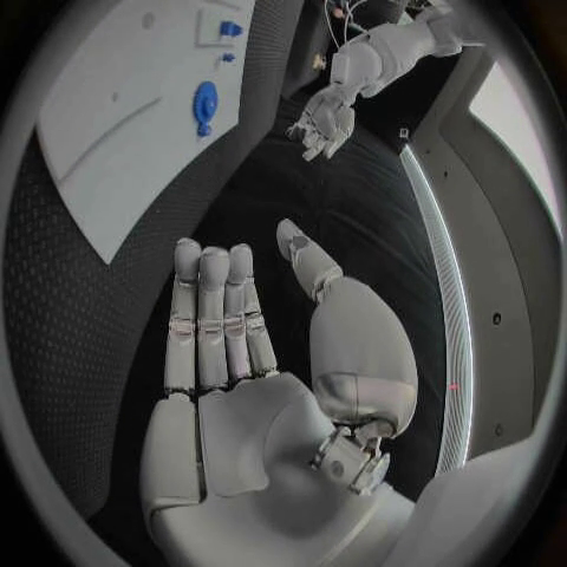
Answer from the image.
[request] Assess if the spot at 155,252 is at a larger distance from the camera than the spot at 200,208. (Y/N)
[reply] N
[request] What is the distance between the spot at 208,174 and the spot at 200,208, measured point to point (cm)? Reply in plain English.
[reply] Looks like 6.4 cm.
[request] Which one is more in the foreground, the spot at 189,135 or the spot at 208,174? Reply in plain English.
[reply] Looks like the spot at 189,135.
[request] Tell me how far into the scene the spot at 203,176 sits, measured from the camera. In cm, please. Reply in plain English.
[reply] About 28.1 cm.
